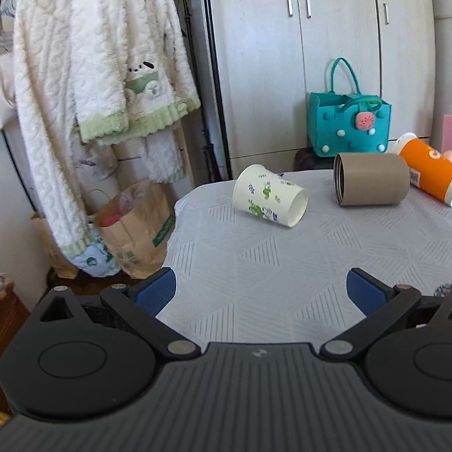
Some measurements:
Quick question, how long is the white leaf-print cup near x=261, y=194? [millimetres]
100mm

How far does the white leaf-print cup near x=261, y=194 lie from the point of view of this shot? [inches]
13in

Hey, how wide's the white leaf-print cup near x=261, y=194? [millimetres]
58mm

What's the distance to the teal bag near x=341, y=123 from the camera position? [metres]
0.85m

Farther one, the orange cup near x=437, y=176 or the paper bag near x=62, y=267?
The paper bag

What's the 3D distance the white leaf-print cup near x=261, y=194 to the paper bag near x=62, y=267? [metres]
1.16m

